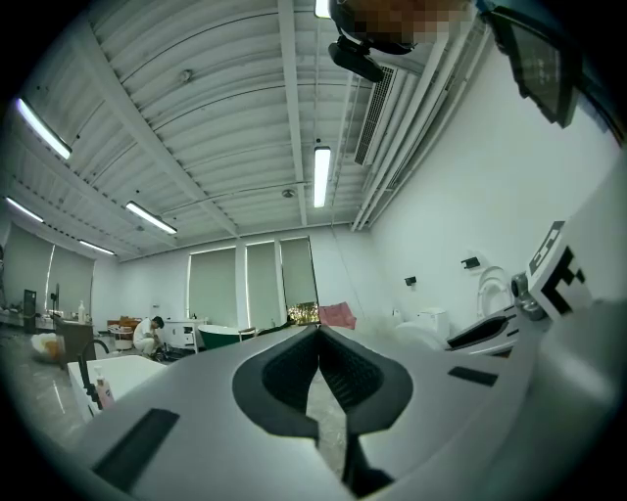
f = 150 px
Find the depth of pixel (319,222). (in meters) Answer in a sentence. I'd say 3.48 metres.
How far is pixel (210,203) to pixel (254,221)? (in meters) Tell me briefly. Best guess: 1.14 metres.
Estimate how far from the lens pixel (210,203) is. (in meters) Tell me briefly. 2.29 metres from the camera.
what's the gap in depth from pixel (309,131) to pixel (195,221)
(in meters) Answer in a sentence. My estimate is 1.25 metres.
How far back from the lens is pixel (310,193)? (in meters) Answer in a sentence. That's 2.64 metres.
